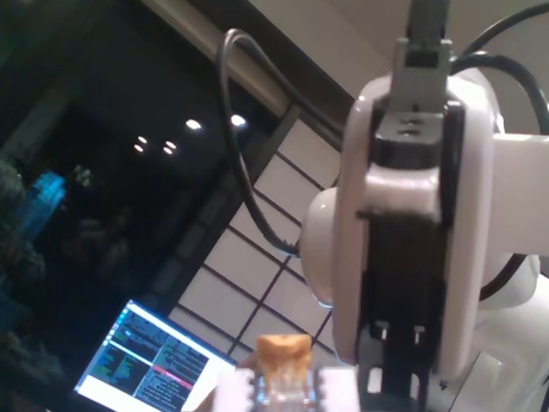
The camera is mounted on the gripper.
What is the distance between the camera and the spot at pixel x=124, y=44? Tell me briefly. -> Depth: 3.35 m.
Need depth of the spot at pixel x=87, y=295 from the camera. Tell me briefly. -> Depth: 3.15 m.
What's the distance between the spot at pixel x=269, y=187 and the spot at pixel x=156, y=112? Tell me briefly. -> Around 0.65 m.
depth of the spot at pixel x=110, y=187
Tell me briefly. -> About 3.27 m.
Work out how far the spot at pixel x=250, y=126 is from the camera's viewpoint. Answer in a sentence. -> It's 3.56 m away.
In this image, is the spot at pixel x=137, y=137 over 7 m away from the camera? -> no
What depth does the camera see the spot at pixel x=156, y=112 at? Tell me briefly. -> About 3.40 m from the camera.
